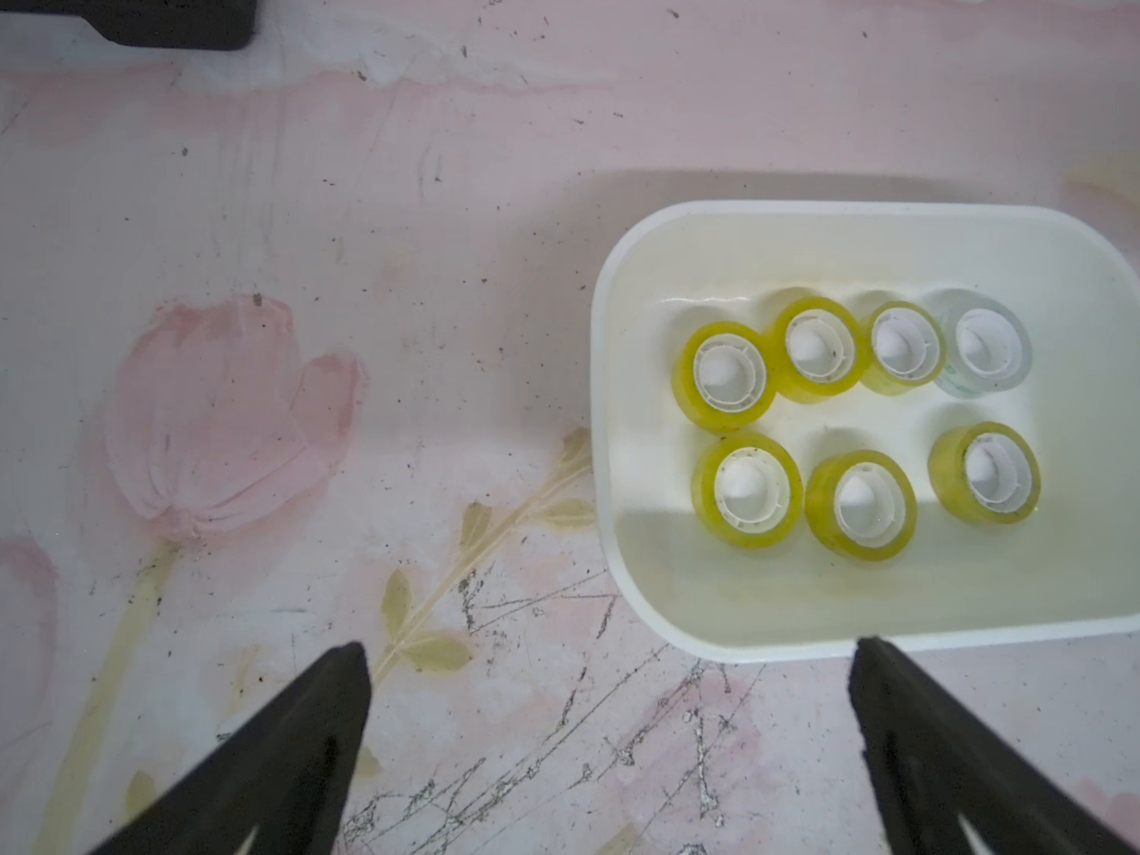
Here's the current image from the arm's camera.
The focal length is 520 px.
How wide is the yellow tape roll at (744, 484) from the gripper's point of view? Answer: 5.0 cm.
